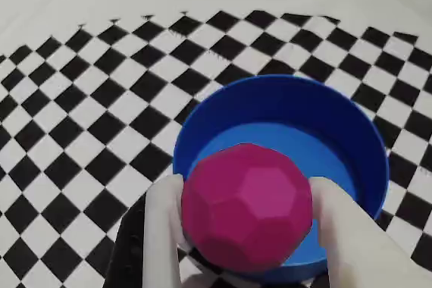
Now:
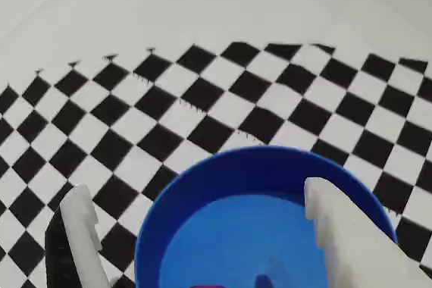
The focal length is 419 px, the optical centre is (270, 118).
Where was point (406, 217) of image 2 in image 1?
[395, 152]
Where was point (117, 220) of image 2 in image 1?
[150, 141]
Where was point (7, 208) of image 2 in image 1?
[47, 134]
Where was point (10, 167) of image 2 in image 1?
[52, 100]
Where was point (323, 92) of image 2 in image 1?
[328, 52]
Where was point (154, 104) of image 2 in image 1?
[186, 53]
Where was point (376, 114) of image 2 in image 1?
[371, 72]
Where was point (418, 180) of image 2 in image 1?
[406, 125]
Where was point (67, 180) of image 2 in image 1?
[107, 109]
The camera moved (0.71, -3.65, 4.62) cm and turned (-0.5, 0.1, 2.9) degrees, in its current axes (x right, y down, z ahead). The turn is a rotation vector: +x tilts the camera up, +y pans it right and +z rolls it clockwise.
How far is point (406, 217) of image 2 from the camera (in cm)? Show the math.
Match in image 1: (395, 152)
Lens distortion: too large to triangulate
Depth ≈ 20.0 cm
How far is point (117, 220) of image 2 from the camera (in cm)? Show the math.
Match in image 1: (150, 141)
Lens distortion: too large to triangulate
Depth ≈ 19.1 cm
